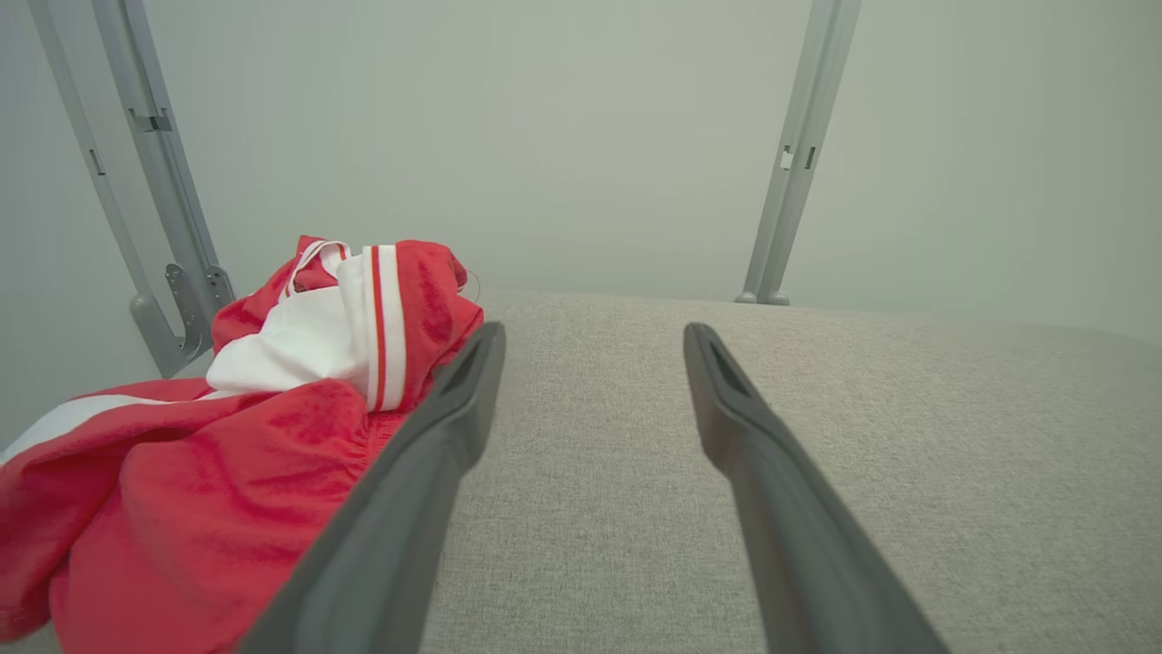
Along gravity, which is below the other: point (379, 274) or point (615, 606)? Point (615, 606)
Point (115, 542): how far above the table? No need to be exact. Around 0.04 meters
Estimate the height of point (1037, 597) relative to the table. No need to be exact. Around 0.00 meters
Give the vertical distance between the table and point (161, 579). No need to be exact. Around 0.04 meters
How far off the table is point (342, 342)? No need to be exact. Around 0.08 meters
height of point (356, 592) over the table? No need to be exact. Around 0.15 meters
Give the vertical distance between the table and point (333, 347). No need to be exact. Around 0.07 meters
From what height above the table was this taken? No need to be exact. Around 0.21 meters
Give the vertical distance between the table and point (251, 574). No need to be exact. Around 0.05 meters
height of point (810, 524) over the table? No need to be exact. Around 0.16 meters
